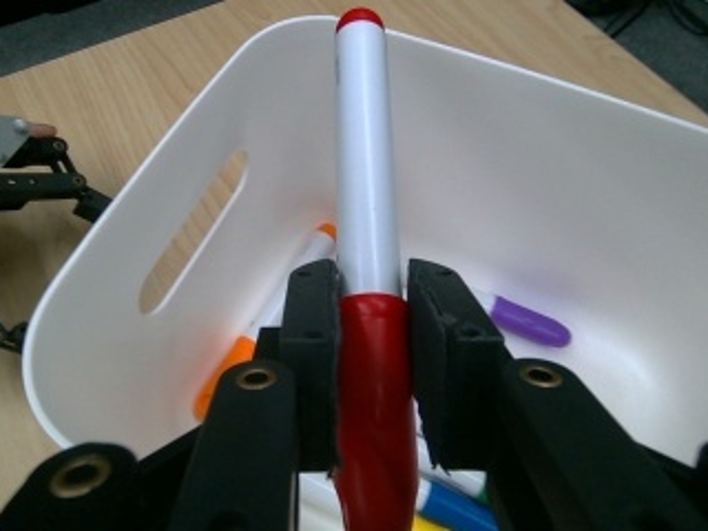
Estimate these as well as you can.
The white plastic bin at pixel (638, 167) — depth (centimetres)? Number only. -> 20
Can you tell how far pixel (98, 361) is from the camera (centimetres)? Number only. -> 16
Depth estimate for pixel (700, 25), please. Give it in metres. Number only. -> 1.53
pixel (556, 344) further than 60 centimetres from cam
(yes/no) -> no
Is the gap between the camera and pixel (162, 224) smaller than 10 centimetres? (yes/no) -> no
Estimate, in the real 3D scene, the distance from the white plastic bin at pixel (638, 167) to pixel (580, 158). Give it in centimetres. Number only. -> 2
